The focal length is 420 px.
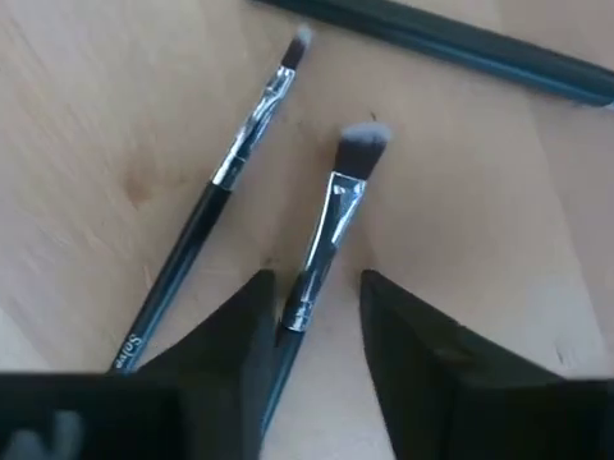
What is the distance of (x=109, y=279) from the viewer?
0.096 meters

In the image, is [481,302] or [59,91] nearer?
[59,91]

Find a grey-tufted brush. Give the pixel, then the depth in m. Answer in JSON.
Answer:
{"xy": [334, 211], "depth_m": 0.097}

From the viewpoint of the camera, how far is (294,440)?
11.7 centimetres

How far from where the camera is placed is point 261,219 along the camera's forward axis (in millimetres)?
95

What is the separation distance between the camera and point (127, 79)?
8.2 centimetres

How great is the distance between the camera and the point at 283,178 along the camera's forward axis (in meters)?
0.093

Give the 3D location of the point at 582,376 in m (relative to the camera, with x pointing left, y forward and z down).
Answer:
(-0.077, 0.121, 0.041)

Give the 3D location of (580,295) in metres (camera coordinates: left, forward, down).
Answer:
(-0.071, 0.112, 0.017)

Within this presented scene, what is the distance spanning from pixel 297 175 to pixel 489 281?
5.6 cm

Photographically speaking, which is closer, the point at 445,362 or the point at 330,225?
the point at 445,362

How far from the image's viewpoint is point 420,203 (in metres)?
0.099

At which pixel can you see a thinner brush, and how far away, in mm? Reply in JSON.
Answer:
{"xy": [236, 153], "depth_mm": 90}

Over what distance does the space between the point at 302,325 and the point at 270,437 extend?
0.038 meters

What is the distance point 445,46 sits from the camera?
87mm

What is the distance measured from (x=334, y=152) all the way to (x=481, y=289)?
5.2 centimetres

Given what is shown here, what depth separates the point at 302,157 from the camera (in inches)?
3.62

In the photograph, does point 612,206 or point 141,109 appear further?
point 612,206

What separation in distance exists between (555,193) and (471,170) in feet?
0.073
